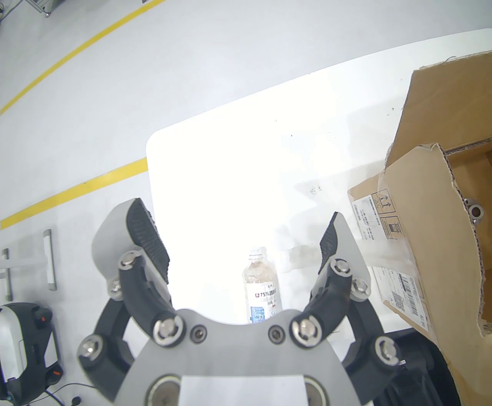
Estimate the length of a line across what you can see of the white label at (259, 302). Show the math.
True size ≈ 6.0 cm
Edge pixels: (247, 303), (278, 301)
Apparent size = √((278 − 247)² + (303 − 301)²) = 31 px
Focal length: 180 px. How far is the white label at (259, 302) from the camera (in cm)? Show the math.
Depth = focal length × true size / apparent size = 180 × 6.0 / 31 = 34.8 cm
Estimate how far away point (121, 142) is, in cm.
130.2
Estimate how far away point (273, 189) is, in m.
0.425
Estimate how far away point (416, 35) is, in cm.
92.2
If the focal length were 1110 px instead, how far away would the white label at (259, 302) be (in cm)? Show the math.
Depth = focal length × true size / apparent size = 1110 × 6.0 / 31 = 214.8 cm
